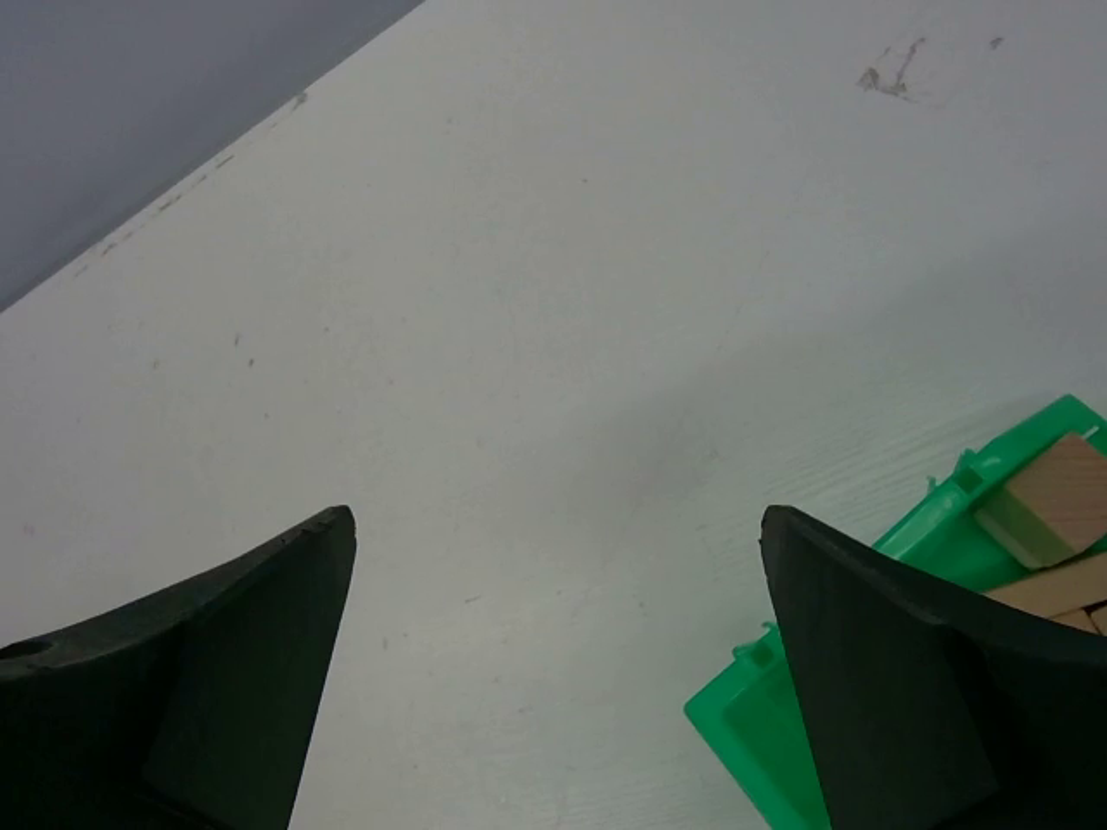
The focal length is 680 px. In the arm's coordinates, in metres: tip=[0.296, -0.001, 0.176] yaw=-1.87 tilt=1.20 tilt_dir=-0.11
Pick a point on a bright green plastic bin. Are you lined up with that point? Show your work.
Bright green plastic bin: at (748, 692)
Where the gripper would land if it went straight down: (741, 566)
Gap right in the picture ~ 0.013 m
Gap up in the picture ~ -0.048 m
Picture right, in the arm's axes = (cos(yaw), sin(yaw)) = (cos(-1.87), sin(-1.87)) = (-0.295, -0.956)
Picture up, in the arm's axes = (-sin(yaw), cos(yaw)) = (0.956, -0.295)
Move = gap right * picture right + gap up * picture up = 0.013 * (-0.295, -0.956) + (-0.048) * (0.956, -0.295) = (-0.050, 0.002) m
New position = tip + move = (0.296, -0.001) + (-0.050, 0.002) = (0.246, 0.001) m
Distance to move = sqrt((-0.050)**2 + 0.002**2) = 0.050 m
Lined up (within 0.02 m)? 0.050 >= 0.02, so no
